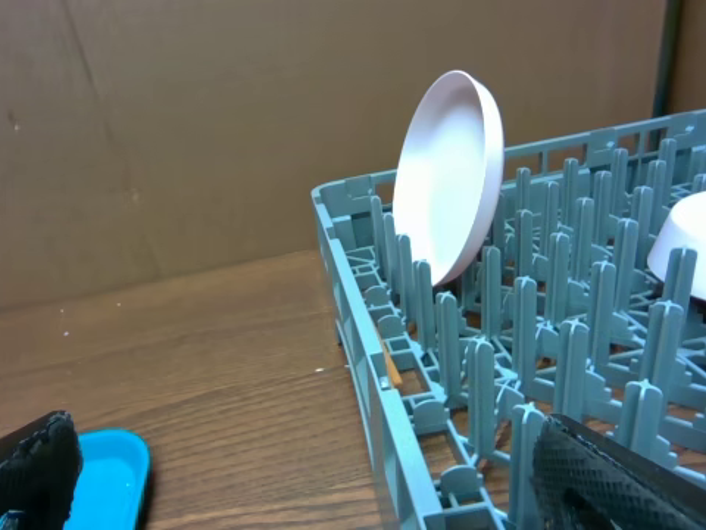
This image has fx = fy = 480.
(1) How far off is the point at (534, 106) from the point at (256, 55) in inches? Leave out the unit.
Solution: 13.8
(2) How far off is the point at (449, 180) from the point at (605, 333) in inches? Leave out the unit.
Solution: 7.1
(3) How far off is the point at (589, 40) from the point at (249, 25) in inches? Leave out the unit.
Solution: 16.0
